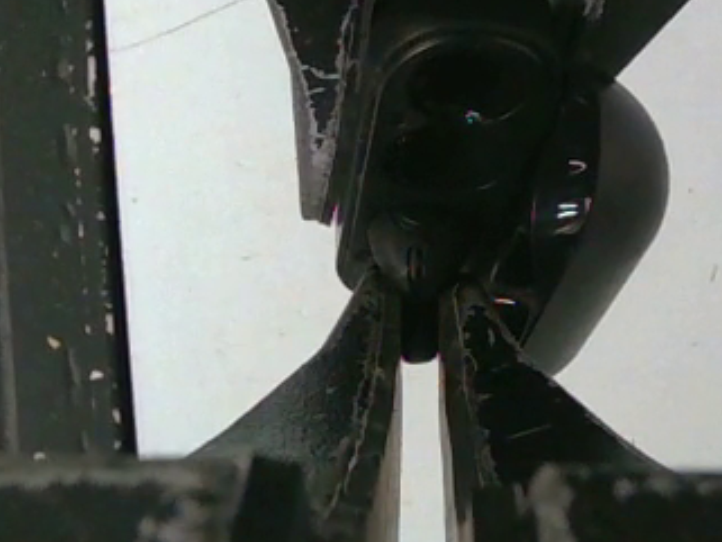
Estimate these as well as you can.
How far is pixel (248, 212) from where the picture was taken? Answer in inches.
Depth: 15.7 in.

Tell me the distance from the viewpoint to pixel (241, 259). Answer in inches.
Pixel (241, 259) sits about 15.7 in away.

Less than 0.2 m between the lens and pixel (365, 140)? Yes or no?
Yes

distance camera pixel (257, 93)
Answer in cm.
Maybe 39.6 cm.

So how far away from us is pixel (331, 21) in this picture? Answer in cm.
11.6 cm.

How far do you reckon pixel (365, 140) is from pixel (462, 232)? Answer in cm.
That's roughly 2.3 cm.

